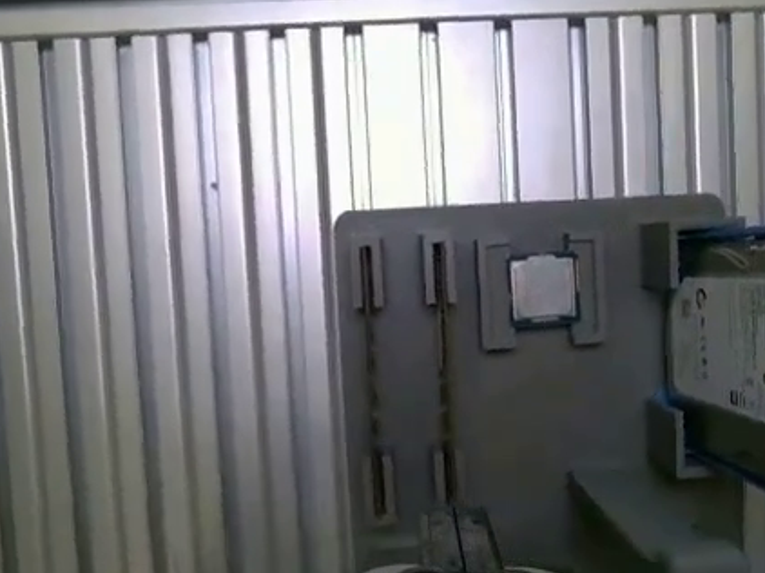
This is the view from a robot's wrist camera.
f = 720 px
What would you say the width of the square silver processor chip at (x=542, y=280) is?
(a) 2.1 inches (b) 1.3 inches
(b) 1.3 inches

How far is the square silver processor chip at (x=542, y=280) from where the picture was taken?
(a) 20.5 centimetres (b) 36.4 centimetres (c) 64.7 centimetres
(b) 36.4 centimetres

